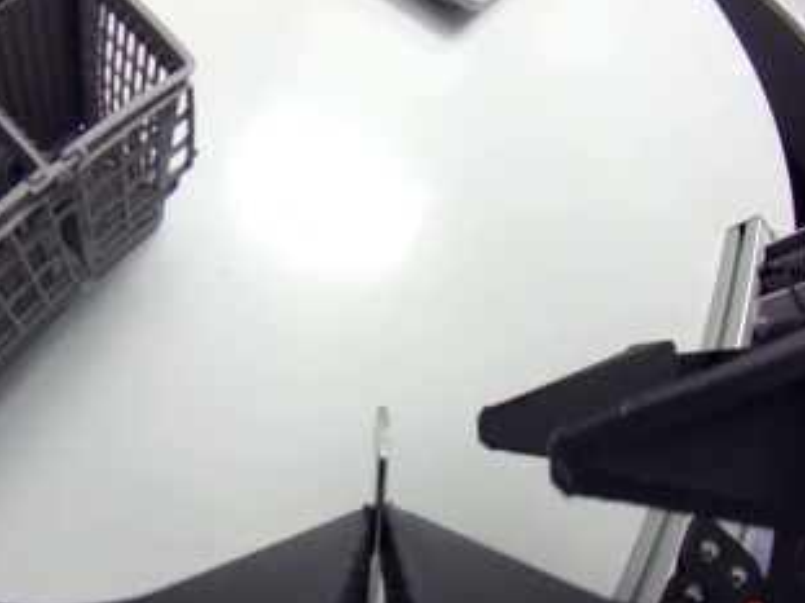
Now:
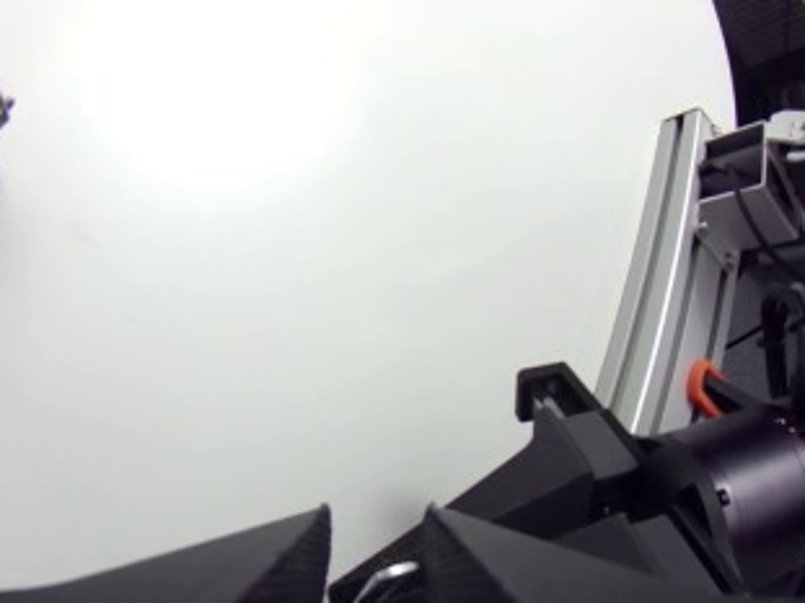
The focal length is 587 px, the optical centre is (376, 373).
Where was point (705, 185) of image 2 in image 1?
[764, 284]
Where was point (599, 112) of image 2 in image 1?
[670, 219]
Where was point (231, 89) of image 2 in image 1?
[362, 176]
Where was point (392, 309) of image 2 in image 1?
[489, 376]
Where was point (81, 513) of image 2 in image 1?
[201, 519]
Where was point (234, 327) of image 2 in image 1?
[355, 375]
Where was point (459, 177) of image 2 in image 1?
[549, 269]
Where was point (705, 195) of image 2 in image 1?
[764, 293]
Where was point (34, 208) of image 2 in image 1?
[189, 252]
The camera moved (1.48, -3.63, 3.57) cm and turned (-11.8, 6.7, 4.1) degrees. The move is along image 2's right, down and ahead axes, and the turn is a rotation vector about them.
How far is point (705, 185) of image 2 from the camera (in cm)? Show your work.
Match in image 1: (764, 284)
Lens distortion: too large to triangulate
Depth ≈ 35.2 cm
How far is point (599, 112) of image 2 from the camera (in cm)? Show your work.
Match in image 1: (670, 219)
Lens distortion: too large to triangulate
Depth ≈ 36.6 cm
